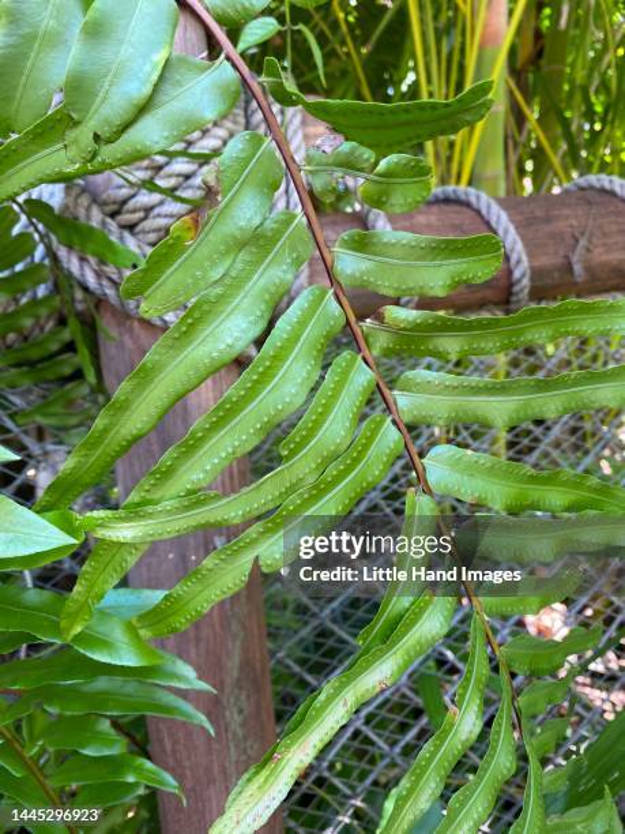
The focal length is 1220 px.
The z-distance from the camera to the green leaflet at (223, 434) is 40 centimetres.
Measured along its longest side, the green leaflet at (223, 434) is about 14 centimetres.
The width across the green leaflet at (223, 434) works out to 2 centimetres.
